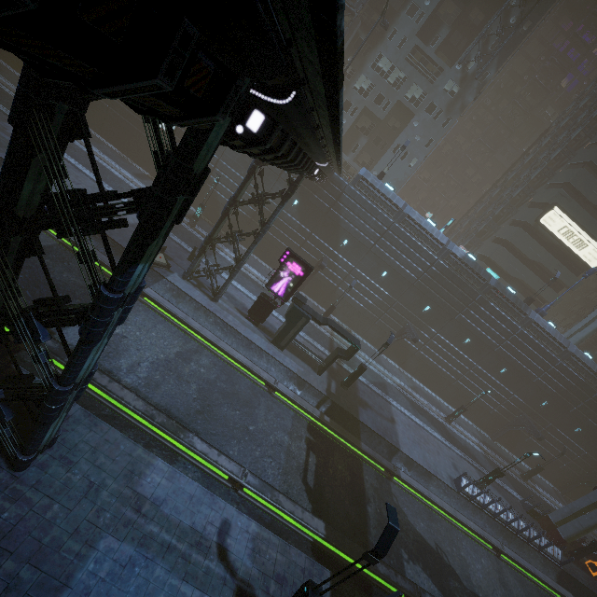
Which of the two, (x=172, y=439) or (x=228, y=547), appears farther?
(x=172, y=439)

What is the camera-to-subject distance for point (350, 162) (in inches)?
1647

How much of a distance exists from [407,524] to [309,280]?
22455mm

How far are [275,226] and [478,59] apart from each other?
100 feet

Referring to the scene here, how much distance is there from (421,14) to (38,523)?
2090 inches

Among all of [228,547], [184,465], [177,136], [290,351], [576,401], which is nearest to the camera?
[228,547]

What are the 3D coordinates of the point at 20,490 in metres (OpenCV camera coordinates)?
(-7.44, 5.14, 8.00)

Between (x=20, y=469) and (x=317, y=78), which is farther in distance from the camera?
(x=20, y=469)

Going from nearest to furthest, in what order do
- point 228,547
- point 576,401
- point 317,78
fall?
point 317,78 < point 228,547 < point 576,401

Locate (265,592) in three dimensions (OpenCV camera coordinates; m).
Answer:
(-1.08, 9.59, 9.73)

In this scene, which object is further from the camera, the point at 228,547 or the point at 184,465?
the point at 184,465

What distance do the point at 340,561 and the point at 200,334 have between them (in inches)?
522

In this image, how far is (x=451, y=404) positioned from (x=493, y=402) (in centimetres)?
459

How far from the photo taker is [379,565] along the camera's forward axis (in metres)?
13.6

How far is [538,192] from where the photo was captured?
41.0m

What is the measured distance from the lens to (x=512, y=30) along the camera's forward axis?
34906mm

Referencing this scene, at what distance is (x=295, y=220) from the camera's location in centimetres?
3150

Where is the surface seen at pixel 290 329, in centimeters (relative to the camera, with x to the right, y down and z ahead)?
(-56, 220, 2100)

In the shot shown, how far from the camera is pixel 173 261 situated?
70.8 ft

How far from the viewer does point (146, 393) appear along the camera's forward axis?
1370cm

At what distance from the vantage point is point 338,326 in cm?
2142

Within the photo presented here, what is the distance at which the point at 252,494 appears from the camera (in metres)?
12.9

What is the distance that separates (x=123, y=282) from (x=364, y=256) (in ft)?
93.8
